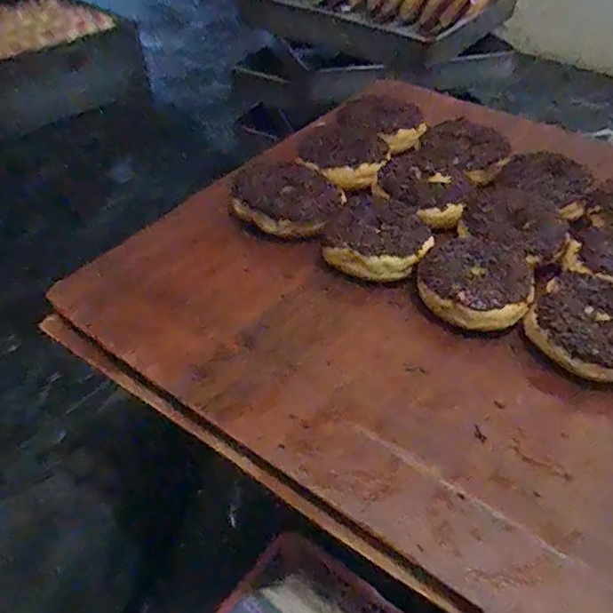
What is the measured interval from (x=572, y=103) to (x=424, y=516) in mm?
1907

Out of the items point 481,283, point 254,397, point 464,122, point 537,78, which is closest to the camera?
point 254,397

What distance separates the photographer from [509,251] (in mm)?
446

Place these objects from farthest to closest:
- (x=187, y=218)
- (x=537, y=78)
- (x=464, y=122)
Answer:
1. (x=537, y=78)
2. (x=464, y=122)
3. (x=187, y=218)

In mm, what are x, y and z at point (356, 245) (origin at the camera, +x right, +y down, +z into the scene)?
(42, -50, 446)

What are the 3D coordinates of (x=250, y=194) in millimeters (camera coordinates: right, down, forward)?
(-53, -106, 508)

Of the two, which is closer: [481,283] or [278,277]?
[481,283]

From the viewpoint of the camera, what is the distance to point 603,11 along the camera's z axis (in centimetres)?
191.2

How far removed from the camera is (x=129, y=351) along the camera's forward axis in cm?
39.8

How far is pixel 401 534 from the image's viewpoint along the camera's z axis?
0.310m

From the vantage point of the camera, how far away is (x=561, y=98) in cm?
183.5

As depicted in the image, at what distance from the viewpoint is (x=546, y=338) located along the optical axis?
1.275 feet

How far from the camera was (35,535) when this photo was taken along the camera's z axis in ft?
1.690

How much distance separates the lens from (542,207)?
0.496 metres

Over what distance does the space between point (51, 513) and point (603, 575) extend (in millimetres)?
477

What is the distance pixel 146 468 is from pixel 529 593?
411 millimetres

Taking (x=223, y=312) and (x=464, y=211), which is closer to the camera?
(x=223, y=312)

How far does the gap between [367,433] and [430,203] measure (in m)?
0.243

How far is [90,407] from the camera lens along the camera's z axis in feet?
1.770

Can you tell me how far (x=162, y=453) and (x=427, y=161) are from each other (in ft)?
1.364

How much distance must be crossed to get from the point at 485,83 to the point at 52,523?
105.5cm

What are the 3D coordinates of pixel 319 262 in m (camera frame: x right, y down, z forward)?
(0.011, -0.038, 0.469)

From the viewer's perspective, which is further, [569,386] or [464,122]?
[464,122]
